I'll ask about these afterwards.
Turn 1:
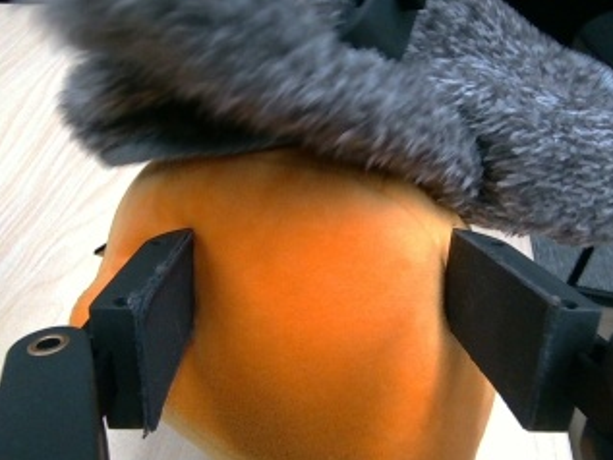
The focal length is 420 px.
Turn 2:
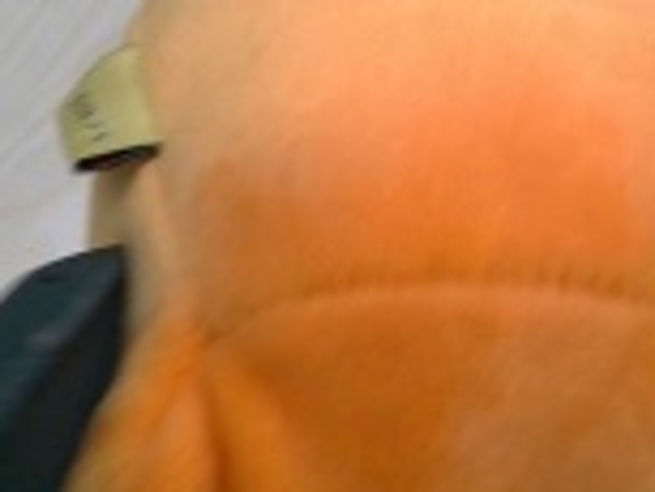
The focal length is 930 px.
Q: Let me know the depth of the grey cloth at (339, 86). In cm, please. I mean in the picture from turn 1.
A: roughly 8.8 cm
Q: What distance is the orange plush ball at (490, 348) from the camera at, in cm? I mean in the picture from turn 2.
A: roughly 7.2 cm
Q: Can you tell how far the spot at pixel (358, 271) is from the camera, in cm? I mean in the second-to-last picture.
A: roughly 8.8 cm
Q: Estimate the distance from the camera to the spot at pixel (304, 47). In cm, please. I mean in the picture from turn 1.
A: roughly 8.4 cm
